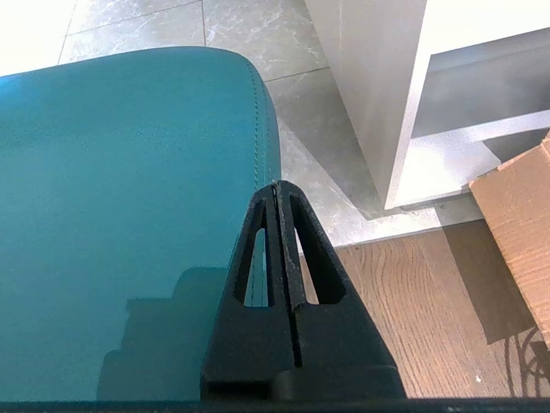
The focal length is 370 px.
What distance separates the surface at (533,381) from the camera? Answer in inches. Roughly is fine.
25 inches
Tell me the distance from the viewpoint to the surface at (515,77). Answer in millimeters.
794 millimeters
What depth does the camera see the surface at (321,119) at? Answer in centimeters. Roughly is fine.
103 centimeters
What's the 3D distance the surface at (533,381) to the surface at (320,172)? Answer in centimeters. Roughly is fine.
57 centimeters
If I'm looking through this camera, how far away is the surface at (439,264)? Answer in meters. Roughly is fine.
0.76 meters
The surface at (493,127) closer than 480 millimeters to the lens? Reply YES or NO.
NO
